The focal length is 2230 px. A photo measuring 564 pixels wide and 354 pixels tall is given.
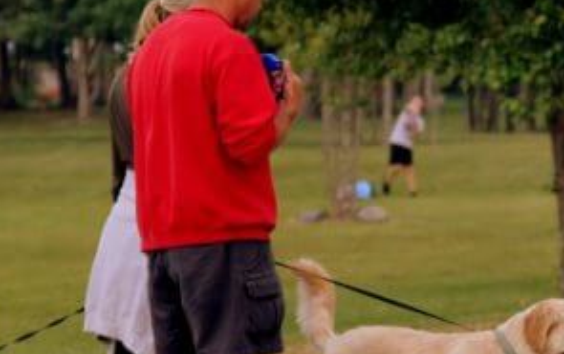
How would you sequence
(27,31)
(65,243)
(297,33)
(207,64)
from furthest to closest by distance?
1. (27,31)
2. (65,243)
3. (297,33)
4. (207,64)

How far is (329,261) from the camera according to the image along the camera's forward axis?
98.6 ft

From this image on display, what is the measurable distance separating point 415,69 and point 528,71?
179 centimetres

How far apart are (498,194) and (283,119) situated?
119ft

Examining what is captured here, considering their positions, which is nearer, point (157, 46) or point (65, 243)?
point (157, 46)

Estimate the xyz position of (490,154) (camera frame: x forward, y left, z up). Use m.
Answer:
(54.01, -5.06, 0.56)

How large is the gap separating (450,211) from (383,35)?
19.2 metres

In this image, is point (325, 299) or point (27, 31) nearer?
point (325, 299)

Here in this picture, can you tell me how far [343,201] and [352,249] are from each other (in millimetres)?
5615

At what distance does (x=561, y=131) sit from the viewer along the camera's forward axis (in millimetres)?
21606

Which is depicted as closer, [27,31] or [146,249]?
[146,249]

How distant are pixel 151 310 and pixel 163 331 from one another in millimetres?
95

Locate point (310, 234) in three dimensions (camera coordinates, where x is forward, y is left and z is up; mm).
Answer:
(34485, -443, -886)

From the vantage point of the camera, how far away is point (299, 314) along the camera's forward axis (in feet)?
27.8

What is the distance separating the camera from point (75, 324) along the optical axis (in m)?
22.6

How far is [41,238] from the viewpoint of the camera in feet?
116

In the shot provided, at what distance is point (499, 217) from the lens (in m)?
37.5

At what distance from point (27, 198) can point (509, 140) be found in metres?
19.6

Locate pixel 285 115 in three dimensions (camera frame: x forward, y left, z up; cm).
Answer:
(748, -1, 20)

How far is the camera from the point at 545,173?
4728cm

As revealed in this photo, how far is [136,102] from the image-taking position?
7663 mm

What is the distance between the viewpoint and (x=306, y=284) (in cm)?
837

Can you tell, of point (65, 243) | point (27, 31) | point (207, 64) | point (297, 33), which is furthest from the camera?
point (27, 31)
